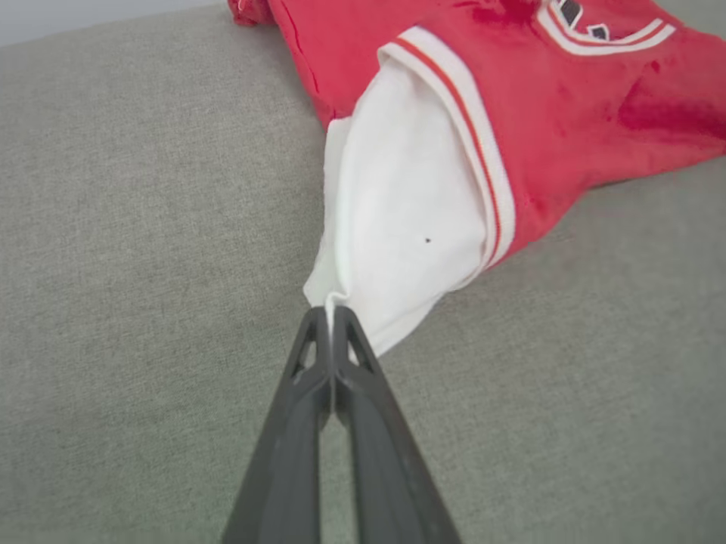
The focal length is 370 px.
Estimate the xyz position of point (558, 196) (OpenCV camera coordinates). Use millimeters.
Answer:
(100, -39, 197)

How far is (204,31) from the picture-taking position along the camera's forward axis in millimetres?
270

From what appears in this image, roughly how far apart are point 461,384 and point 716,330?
0.143m

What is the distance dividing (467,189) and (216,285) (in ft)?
0.407

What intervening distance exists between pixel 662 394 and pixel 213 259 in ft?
0.753

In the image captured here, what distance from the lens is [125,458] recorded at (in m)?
0.148

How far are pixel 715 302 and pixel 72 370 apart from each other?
32.6 centimetres

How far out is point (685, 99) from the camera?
0.221m

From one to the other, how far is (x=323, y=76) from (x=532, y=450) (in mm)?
230

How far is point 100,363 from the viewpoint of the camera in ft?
0.527

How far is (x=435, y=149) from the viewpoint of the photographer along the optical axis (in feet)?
0.471

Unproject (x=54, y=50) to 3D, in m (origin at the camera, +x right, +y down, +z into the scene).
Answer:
(-0.237, -0.172, 0.252)

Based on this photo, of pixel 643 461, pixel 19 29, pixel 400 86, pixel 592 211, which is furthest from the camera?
pixel 19 29

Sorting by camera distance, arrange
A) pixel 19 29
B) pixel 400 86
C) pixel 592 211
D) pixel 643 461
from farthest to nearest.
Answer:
pixel 19 29
pixel 592 211
pixel 643 461
pixel 400 86

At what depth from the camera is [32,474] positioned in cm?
14.2

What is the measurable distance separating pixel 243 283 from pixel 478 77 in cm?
13.9

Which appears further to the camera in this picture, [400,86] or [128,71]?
[128,71]

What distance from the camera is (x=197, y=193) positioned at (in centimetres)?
20.1

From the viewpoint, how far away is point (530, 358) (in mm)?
182

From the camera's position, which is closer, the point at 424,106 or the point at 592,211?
the point at 424,106

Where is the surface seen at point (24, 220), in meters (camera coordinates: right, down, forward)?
(-0.191, -0.029, 0.189)

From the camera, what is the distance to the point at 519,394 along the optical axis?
17.6 cm

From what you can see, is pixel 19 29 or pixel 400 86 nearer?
pixel 400 86
